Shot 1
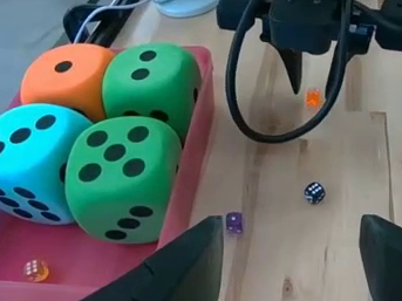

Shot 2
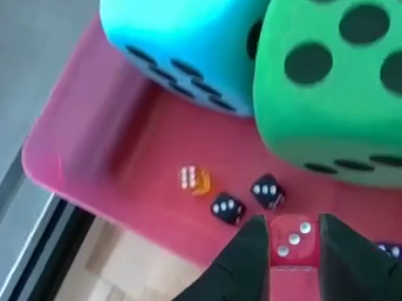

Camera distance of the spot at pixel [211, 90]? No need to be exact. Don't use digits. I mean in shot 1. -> forty centimetres
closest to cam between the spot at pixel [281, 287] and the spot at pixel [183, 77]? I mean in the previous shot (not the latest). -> the spot at pixel [281, 287]
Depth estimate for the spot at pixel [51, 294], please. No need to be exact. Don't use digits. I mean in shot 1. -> twenty-eight centimetres
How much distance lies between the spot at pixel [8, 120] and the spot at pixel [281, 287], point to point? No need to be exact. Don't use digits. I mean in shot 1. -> twenty-seven centimetres
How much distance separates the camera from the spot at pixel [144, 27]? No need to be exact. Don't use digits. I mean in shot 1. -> fifty-six centimetres
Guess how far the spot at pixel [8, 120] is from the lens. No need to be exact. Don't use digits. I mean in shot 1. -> thirty-five centimetres
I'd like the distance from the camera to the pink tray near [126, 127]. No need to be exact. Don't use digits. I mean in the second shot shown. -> twenty-four centimetres
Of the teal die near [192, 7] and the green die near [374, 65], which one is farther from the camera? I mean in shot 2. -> the teal die
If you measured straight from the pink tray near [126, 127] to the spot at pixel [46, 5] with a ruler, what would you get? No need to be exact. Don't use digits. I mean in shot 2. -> one hundred eighty centimetres
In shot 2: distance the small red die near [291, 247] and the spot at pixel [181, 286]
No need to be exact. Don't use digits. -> thirteen centimetres
